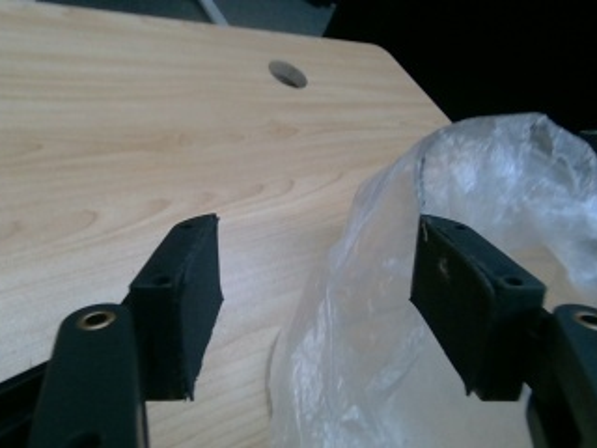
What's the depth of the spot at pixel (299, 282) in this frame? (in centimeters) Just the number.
29.8
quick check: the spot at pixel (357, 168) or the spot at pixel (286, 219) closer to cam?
spot at pixel (286, 219)
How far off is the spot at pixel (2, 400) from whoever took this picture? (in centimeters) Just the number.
5.8
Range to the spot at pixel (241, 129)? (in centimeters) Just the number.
37.3
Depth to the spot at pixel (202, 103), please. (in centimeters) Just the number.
37.1
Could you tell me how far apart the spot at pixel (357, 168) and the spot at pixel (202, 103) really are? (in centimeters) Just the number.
16.6
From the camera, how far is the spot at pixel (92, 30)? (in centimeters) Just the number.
36.2
